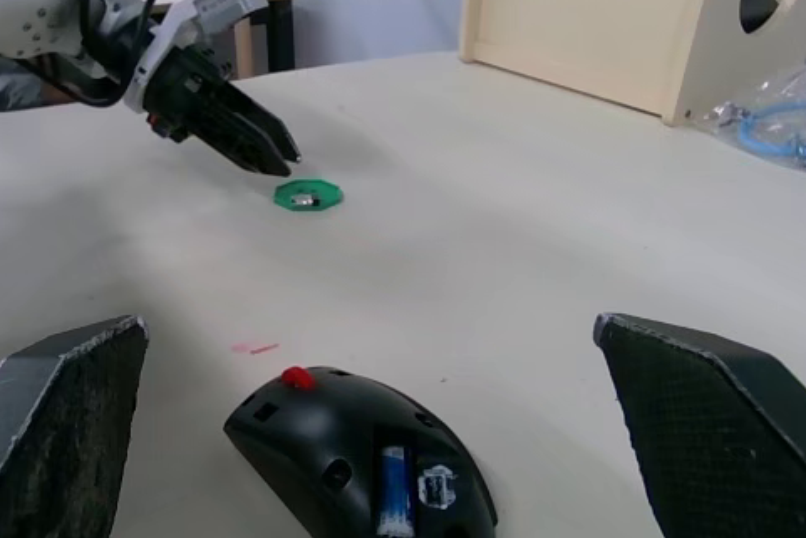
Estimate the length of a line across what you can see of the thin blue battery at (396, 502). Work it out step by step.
True size ~ 3.0 cm
Edges: (396, 446), (396, 537)
Size in the image = 537 - 446 = 91 px
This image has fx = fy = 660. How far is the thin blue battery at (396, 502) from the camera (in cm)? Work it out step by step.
Distance = focal length * true size / size in the image = 660 * 3.0 / 91 = 21.8 cm
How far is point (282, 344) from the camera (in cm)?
31.5
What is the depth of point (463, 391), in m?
0.282
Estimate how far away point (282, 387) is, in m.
0.249
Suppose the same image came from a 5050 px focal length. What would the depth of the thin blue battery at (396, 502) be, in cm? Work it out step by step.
Distance = focal length * true size / size in the image = 5050 * 3.0 / 91 = 166.5 cm
